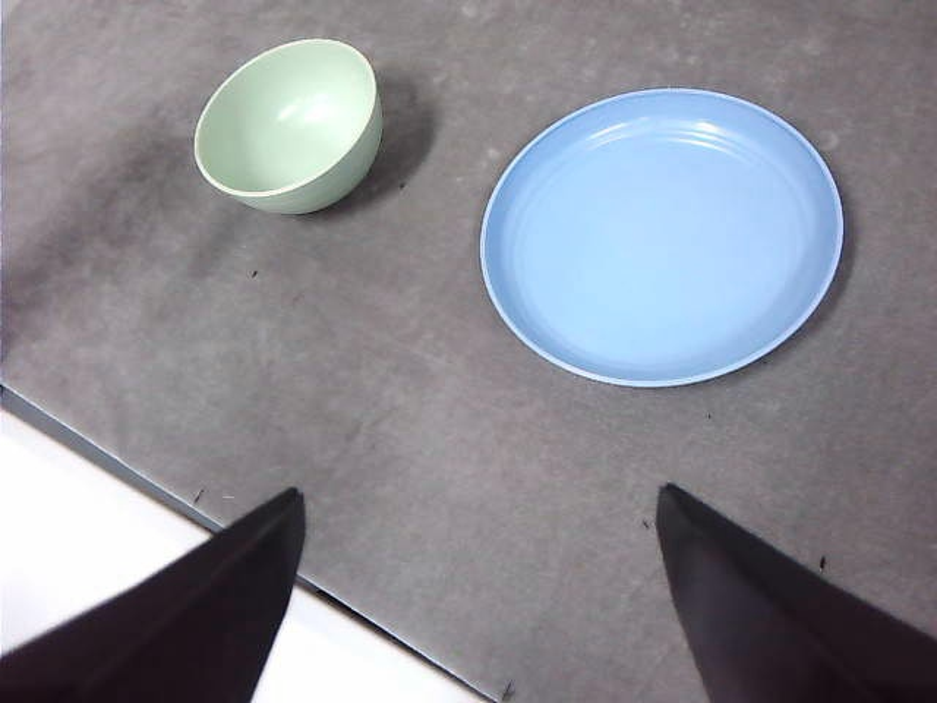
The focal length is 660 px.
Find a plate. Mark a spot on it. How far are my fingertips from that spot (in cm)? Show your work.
Where the fingertips would meet: pixel (485, 508), depth ≈ 12.3 cm
Plate: pixel (661, 235), depth ≈ 39.9 cm
Ahead = object depth − fingertip depth = 39.9 − 12.3 = 27.6 cm
Right of the fingertips ≈ 10.8 cm
Down from the fingertips ≈ -9.9 cm
Total distance = √(ahead² + right² + down²) = √(27.6² + 10.8² + (-9.9)²) = 31.2 cm
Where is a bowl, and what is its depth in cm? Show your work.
Location: (290, 126)
Edge pixels: (196, 127), (382, 127)
Size in the image = 382 − 196 = 186 px
True size ≈ 13.6 cm
Depth = focal length × true size ÷ size in the image = 660 × 13.6 ÷ 186 = 48.3 cm
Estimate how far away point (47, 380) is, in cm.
48.2
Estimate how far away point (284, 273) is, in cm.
46.8
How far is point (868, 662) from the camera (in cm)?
6.9
